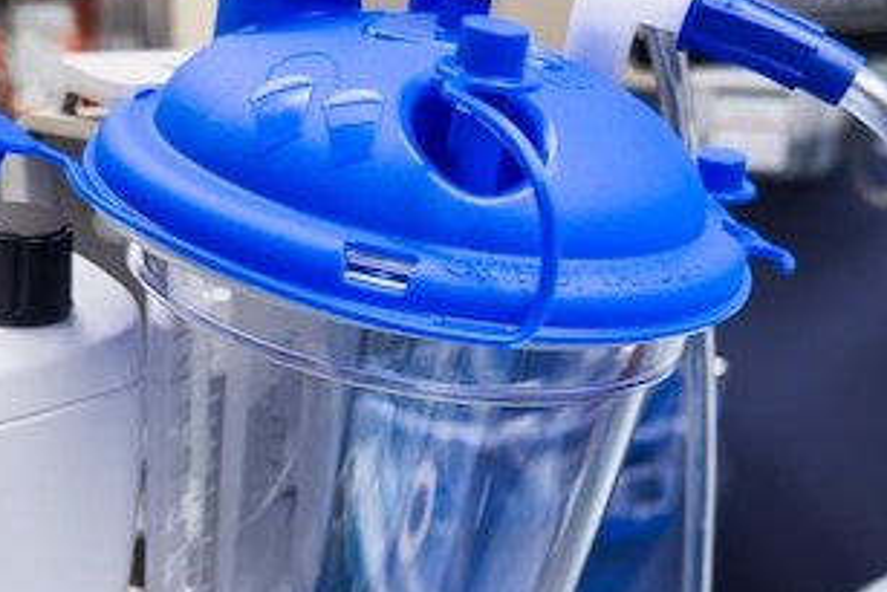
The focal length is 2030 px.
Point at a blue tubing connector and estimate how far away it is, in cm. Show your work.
Pixel: (767, 41)
Opposite edges: (691, 7), (850, 79)
Size in pixels = sqrt((850 - 691)^2 + (79 - 7)^2) = 175 px
Actual size: about 3.8 cm
Depth = focal length * actual size / size in pixels = 2030 * 3.8 / 175 = 44.1 cm
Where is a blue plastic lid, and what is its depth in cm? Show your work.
Pixel: (417, 174)
Opposite edges: (111, 111), (746, 261)
Size in pixels = sqrt((746 - 111)^2 + (261 - 111)^2) = 652 px
Actual size: about 12.7 cm
Depth = focal length * actual size / size in pixels = 2030 * 12.7 / 652 = 39.5 cm
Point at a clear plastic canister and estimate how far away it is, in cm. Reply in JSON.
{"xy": [356, 590], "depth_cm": 52.5}
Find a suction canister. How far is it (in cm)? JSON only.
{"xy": [374, 411], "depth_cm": 48.6}
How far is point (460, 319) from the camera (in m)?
0.380
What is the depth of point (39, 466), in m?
0.441
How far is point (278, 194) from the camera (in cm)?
38.9
